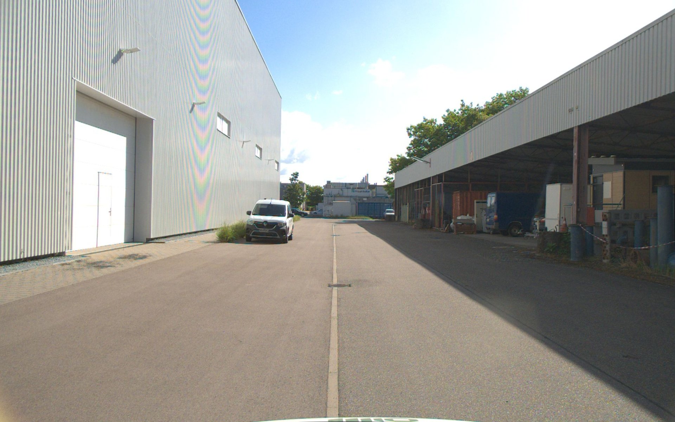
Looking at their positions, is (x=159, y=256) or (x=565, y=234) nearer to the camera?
(x=159, y=256)

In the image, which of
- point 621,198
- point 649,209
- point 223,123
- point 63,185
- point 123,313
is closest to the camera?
point 123,313

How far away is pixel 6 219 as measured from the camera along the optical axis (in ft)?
38.5

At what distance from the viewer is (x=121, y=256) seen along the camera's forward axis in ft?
51.8

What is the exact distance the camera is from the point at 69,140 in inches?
569

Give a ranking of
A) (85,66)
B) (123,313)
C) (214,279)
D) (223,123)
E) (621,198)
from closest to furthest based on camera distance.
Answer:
(123,313), (214,279), (85,66), (621,198), (223,123)

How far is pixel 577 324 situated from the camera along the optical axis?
7414 millimetres

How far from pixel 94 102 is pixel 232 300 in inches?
428

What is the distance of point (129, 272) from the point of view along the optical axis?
12.3m

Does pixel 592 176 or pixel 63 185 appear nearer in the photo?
pixel 63 185

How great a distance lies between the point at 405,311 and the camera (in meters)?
8.71

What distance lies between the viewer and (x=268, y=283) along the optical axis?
11.8 metres

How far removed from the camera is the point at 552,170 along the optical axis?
48458mm

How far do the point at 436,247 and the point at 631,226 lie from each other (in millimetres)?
7829

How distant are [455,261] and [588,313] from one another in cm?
813

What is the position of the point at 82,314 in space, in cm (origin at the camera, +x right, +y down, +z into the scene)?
(-352, 138, 765)

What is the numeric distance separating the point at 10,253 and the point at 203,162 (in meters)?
17.5

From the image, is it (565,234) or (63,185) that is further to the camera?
(565,234)

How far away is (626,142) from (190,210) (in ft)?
75.0

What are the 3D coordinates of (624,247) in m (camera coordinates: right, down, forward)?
(7.62, 1.02, 15.36)

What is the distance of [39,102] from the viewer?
12931 millimetres

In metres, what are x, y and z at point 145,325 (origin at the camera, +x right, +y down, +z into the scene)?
(-2.53, 1.44, 7.29)

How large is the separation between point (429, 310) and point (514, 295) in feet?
6.87
